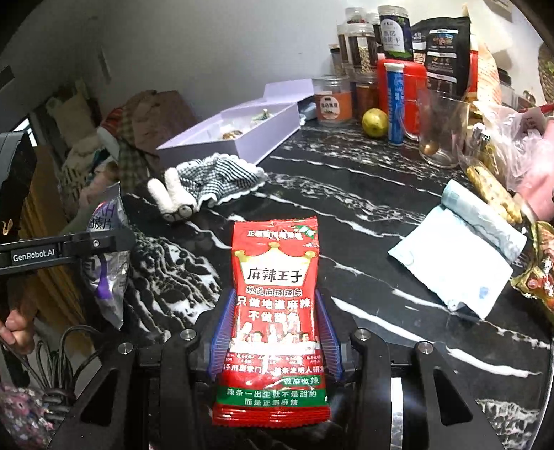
[INFO] camera proximity the spot at (340, 164) vs the spot at (255, 373): The spot at (255, 373)
[INFO] foreground pick, the spot at (148, 152) vs the spot at (325, 279): The spot at (325, 279)
[INFO] the spot at (383, 100) distance from lens: 33.8 cm
